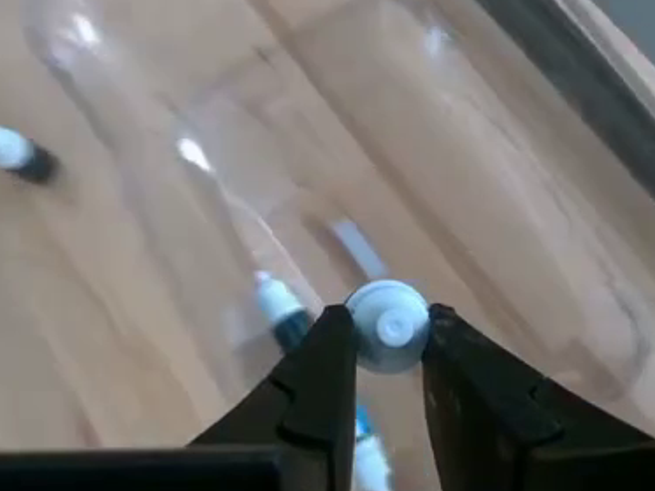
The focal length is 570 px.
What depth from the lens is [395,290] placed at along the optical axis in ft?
0.352

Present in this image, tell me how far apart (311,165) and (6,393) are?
0.596 feet

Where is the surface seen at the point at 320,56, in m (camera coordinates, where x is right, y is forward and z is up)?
(-0.003, 0.288, 0.096)

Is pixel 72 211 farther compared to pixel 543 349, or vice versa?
pixel 72 211

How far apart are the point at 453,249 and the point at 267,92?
12.2 cm

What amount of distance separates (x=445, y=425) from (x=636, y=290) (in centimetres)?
20.0

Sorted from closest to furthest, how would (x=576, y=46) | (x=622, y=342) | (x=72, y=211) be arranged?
(x=622, y=342) < (x=576, y=46) < (x=72, y=211)

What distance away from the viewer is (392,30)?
0.286m

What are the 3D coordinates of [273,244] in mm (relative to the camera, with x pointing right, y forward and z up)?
(-26, 271, 1)

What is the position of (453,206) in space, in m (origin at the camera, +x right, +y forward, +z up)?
(0.059, 0.264, 0.019)

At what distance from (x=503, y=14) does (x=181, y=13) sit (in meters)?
0.168

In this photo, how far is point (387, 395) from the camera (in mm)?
250

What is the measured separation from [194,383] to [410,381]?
0.322 feet

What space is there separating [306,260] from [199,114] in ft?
0.311

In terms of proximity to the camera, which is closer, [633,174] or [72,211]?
[633,174]

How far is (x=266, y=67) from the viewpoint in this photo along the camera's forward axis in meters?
0.290

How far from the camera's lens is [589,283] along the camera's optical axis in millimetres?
250

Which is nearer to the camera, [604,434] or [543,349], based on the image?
[604,434]

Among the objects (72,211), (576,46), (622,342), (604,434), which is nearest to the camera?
(604,434)

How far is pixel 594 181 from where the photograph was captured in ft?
0.848

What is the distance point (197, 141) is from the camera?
287 mm

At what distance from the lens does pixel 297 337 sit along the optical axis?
0.238 m

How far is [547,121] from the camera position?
0.876ft
